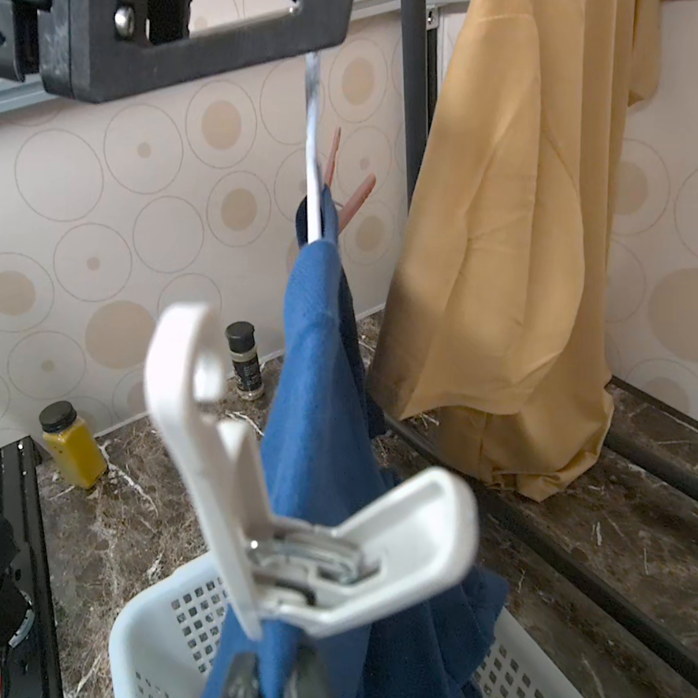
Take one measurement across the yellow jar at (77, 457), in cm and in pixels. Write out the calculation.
Actual span ≈ 11.6 cm
Edge pixels: (48, 405), (94, 486)
Apparent span = √((94 − 48)² + (486 − 405)²) = 93 px
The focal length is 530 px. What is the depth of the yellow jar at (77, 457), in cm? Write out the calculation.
Distance = focal length × actual span ÷ apparent span = 530 × 11.6 ÷ 93 = 66.1 cm
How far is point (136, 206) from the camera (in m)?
0.723
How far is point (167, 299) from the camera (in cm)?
80.3
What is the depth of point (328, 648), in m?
0.191
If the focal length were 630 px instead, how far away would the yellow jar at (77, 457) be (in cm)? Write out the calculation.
Distance = focal length × actual span ÷ apparent span = 630 × 11.6 ÷ 93 = 78.6 cm
